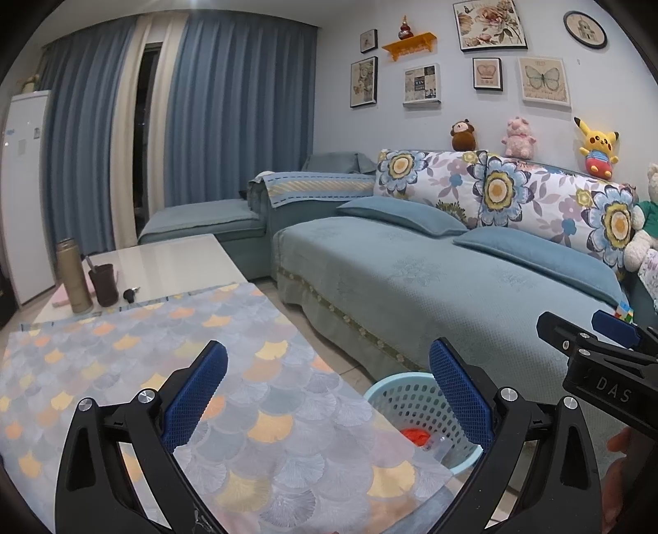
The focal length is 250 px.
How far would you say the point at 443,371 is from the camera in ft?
0.308

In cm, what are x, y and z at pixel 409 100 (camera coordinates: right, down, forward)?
(54.7, -117.3, 138.3)

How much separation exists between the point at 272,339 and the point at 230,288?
23.0cm

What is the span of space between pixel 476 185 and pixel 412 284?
70.0 cm

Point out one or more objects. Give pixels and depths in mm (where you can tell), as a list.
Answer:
- basket (407, 394): 533 mm
- dark cup (104, 284)
- gold flask (73, 276)

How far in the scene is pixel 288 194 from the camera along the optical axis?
1204 mm

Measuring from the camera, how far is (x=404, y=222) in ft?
3.327

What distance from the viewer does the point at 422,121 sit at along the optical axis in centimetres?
137.5

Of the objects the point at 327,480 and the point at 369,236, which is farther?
the point at 369,236

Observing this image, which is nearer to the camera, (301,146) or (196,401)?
(196,401)

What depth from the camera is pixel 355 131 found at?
191.9 centimetres

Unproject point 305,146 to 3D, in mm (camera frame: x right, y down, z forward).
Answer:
(-253, -1320, 2435)

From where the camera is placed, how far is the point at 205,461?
189 mm

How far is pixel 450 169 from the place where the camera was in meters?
1.025

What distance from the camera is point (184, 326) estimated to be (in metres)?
0.423

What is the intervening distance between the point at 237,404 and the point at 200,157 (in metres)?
2.298

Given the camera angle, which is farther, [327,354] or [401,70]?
[401,70]

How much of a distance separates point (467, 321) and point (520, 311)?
0.451 ft
